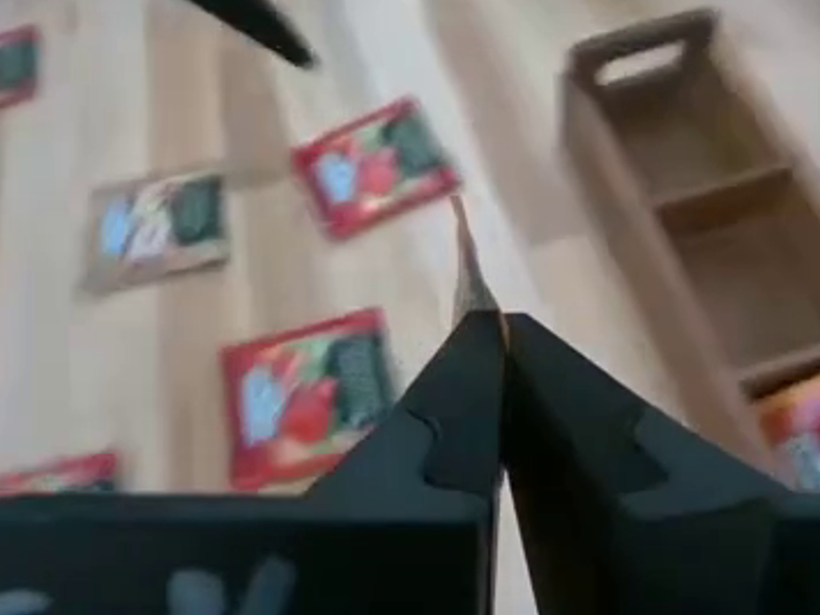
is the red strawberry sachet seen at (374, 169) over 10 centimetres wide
no
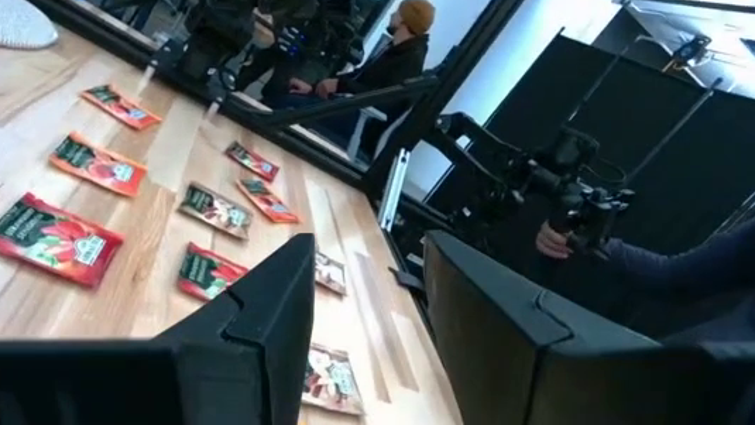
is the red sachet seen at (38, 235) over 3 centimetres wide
yes
